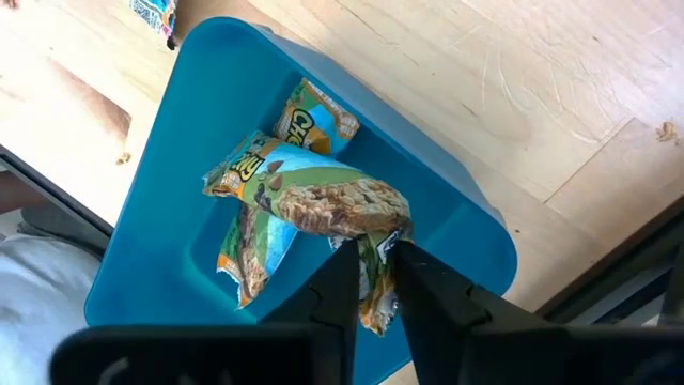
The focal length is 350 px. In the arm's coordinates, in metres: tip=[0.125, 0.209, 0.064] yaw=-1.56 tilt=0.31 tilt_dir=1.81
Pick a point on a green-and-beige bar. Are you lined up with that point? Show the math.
Green-and-beige bar: pixel (312, 198)
Spot straight below the gripper: (377, 253)
Offset right in the image ≈ -0.024 m
Offset up in the image ≈ 0.013 m
Image right, in the arm's axes = (cos(yaw), sin(yaw)) = (cos(-1.56), sin(-1.56)) = (0.011, -1.000)
Image up, in the arm's axes = (-sin(yaw), cos(yaw)) = (1.000, 0.011)
Move = offset right × image right + offset up × image up = -0.024 × (0.011, -1.000) + 0.013 × (1.000, 0.011) = (0.013, 0.024) m
Target = tip + move = (0.125, 0.209) + (0.013, 0.024) = (0.138, 0.233) m
Distance to move = √(0.013² + 0.024²) = 0.027 m
Lined up (within 0.02 m)? 0.027 ≥ 0.02, so no
